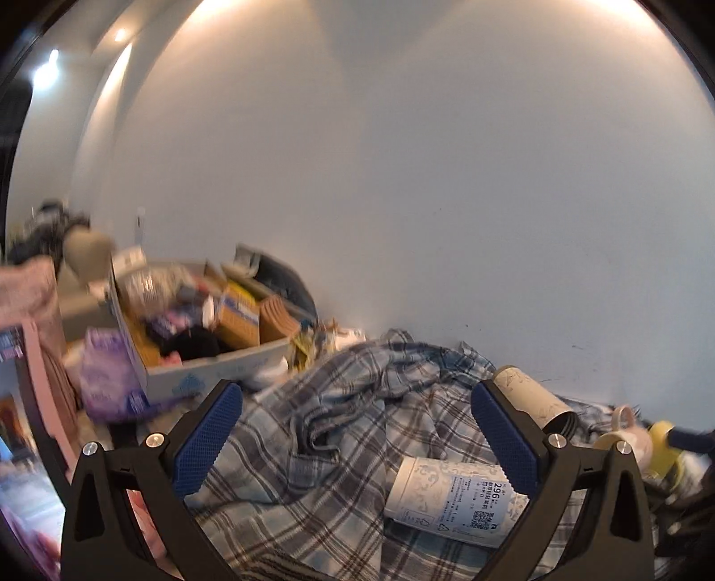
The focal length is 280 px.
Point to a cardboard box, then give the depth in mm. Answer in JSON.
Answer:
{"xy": [201, 331], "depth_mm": 242}

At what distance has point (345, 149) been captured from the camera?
514mm

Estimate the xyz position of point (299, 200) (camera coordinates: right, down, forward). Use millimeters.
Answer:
(-127, -223, 571)

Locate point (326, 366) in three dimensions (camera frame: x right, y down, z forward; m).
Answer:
(-0.037, 0.078, 0.322)

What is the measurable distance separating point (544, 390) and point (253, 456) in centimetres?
37.6

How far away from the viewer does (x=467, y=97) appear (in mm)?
405

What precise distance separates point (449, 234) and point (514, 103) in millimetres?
326

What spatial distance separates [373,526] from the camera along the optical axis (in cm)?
16.4

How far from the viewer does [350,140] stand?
0.51 metres

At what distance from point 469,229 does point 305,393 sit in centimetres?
40.0

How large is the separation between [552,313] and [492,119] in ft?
1.30

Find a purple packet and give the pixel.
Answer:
(107, 376)

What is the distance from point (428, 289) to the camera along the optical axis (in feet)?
1.70

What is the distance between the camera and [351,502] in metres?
0.20

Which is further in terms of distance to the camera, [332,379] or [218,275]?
[218,275]

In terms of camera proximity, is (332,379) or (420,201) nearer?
(332,379)

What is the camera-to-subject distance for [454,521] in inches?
5.81

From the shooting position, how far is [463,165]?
0.45 meters

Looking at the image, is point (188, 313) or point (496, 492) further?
point (188, 313)
